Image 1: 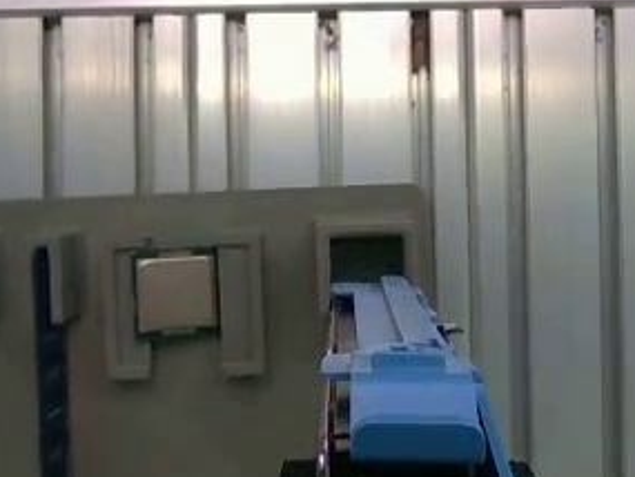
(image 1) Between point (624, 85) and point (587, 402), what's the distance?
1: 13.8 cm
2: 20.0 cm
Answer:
1
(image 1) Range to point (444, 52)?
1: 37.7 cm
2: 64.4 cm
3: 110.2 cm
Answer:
1
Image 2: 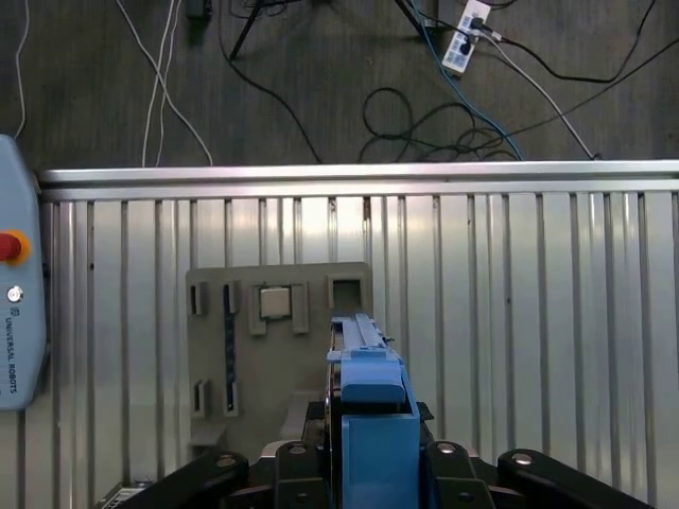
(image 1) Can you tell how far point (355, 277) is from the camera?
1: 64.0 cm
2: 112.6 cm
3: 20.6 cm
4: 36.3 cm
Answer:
4
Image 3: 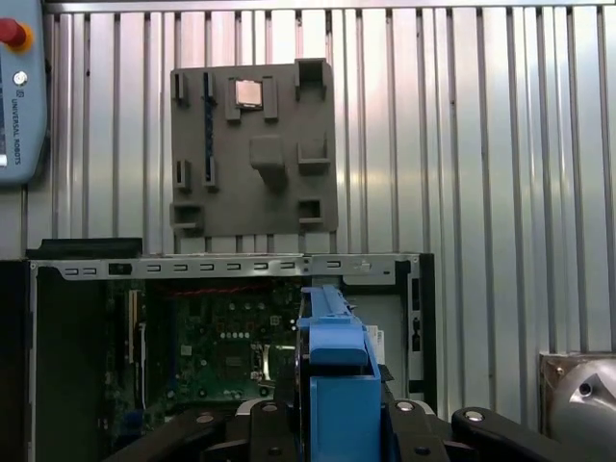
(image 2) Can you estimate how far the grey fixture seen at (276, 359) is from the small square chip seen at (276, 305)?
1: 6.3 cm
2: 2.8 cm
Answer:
1
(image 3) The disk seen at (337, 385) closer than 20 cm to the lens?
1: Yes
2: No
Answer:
1
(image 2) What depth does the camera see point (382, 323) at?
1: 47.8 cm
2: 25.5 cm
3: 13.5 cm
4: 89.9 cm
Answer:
1
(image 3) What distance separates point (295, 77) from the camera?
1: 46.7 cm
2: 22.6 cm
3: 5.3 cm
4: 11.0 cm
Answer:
1
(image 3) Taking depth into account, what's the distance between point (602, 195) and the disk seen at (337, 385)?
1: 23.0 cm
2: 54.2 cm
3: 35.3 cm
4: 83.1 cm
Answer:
2
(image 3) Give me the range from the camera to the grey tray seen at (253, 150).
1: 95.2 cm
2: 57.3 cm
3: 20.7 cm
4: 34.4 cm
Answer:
4
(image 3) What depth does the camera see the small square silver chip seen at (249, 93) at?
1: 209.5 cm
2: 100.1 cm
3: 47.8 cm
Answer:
3
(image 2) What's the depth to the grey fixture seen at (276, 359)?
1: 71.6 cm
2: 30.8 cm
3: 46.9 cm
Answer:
3
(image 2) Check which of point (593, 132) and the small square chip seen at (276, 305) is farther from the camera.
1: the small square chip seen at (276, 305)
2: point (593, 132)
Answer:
2
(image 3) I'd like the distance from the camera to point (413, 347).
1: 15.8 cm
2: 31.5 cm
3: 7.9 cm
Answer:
2
